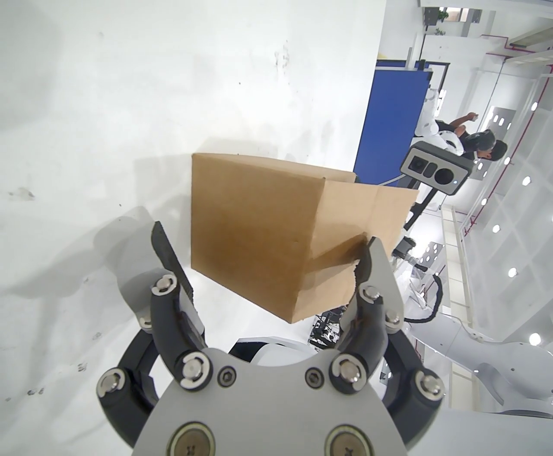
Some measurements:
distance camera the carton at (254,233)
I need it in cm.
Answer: Close to 10.7 centimetres.
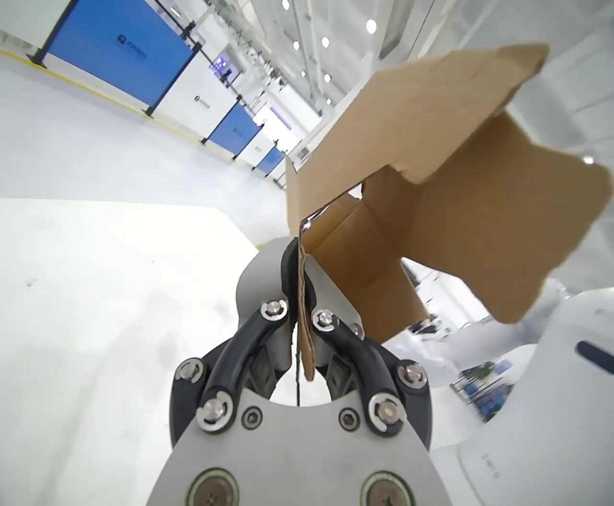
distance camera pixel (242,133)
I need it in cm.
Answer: Close to 475.9 centimetres.
